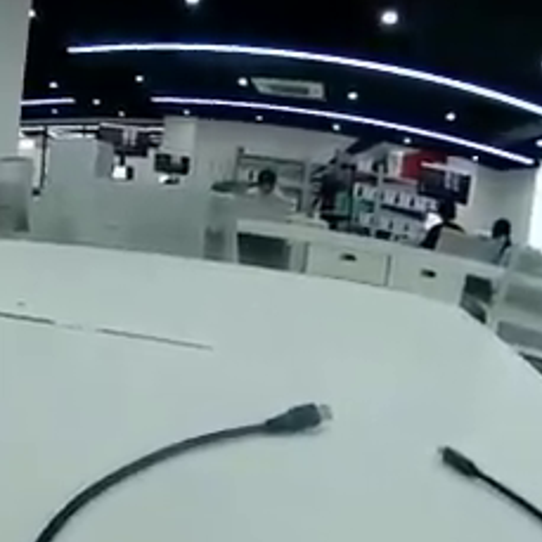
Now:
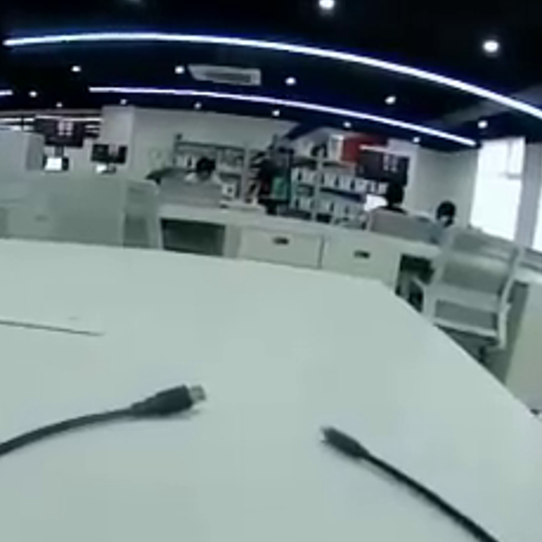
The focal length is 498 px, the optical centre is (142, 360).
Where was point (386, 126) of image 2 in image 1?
[446, 143]
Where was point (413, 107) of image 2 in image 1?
[472, 124]
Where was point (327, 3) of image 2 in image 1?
[390, 18]
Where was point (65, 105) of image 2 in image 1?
[127, 114]
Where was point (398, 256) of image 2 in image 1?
[463, 276]
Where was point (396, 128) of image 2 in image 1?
[455, 146]
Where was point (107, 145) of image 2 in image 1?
[170, 155]
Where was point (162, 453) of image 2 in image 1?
[297, 468]
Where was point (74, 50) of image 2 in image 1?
[138, 60]
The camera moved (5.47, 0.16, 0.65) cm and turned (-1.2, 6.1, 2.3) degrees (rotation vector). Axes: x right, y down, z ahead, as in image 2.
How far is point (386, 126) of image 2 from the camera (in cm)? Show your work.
Match in image 1: (446, 143)
Lens distortion: too large to triangulate
Depth ≈ 517.0 cm
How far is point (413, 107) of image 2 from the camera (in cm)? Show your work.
Match in image 1: (472, 124)
Lens distortion: too large to triangulate
Depth ≈ 507.7 cm
